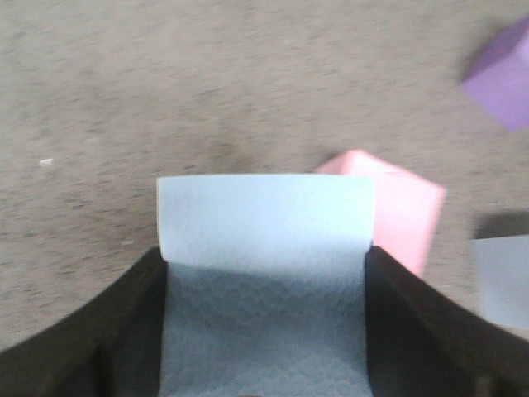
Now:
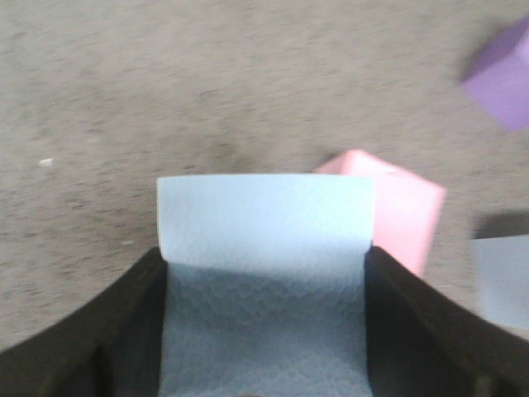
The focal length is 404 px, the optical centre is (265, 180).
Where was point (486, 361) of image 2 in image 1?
on the gripper
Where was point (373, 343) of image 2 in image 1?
on the gripper
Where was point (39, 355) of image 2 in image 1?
on the gripper
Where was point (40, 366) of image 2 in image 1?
on the gripper
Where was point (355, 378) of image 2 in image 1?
moved
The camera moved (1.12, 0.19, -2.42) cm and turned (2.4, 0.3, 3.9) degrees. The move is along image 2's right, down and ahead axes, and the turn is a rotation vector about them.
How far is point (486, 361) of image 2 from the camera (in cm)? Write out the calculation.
In image 1: it moves with the camera, so can't triangulate
Depth: about 6.2 cm
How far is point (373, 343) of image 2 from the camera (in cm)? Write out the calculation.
In image 1: it moves with the camera, so can't triangulate
Depth: about 9.8 cm
